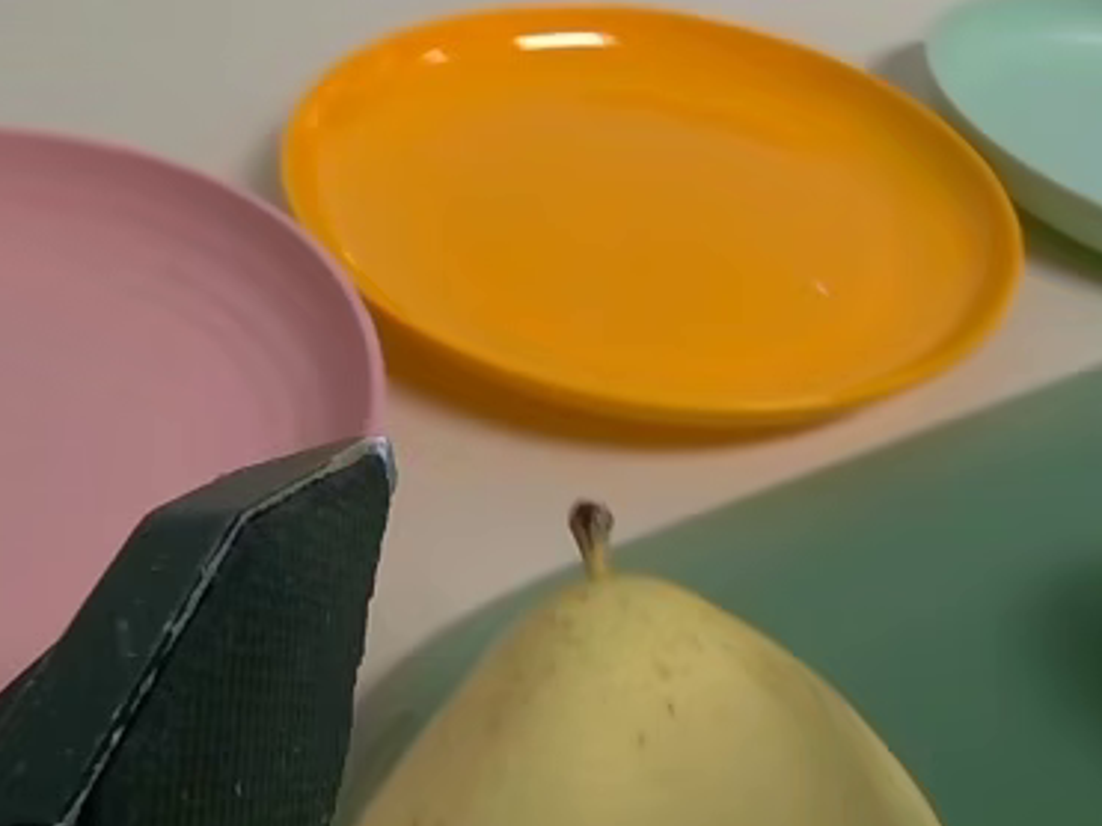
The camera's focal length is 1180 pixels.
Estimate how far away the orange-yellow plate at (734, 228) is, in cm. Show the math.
True span ≈ 19.1 cm
Edge pixels: (286, 154), (1016, 275)
Span in pixels = √((1016 - 286)² + (275 - 154)²) = 740 px
Depth = focal length · true span / span in pixels = 1180 · 19.1 / 740 = 30.5 cm
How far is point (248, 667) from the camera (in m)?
0.072
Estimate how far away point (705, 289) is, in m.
0.305
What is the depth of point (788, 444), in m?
0.267
